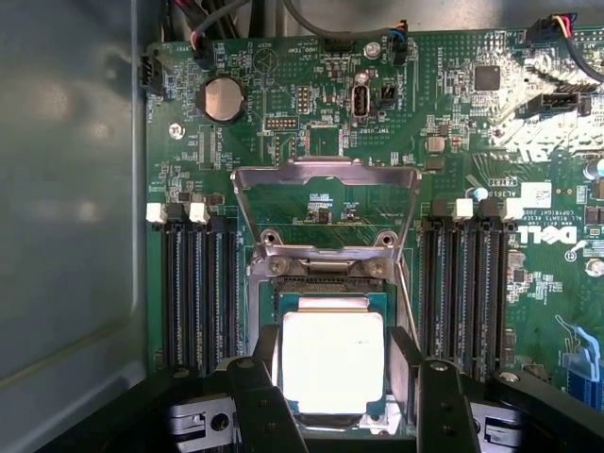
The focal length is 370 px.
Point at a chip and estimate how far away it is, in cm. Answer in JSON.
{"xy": [487, 75], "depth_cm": 16.6}
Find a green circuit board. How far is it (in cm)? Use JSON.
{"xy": [460, 122], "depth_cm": 16.8}
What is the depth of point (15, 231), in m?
0.11
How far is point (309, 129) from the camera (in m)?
0.18
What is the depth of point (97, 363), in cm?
15.4
